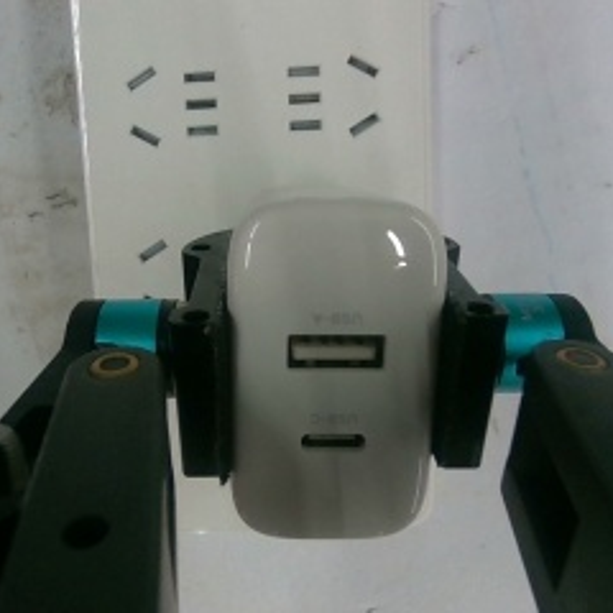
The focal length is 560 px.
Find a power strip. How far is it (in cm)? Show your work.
Location: (254, 98)
Edges: (85, 149), (427, 149)
Span in the image = 427 - 85 = 342 px
Actual span ~ 8.4 cm
Distance from the camera = focal length * actual span / span in the image = 560 * 8.4 / 342 = 13.8 cm
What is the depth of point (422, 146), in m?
0.134
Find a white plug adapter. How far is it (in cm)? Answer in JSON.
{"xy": [335, 259], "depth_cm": 8.8}
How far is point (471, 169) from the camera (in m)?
0.162
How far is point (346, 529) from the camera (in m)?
0.099
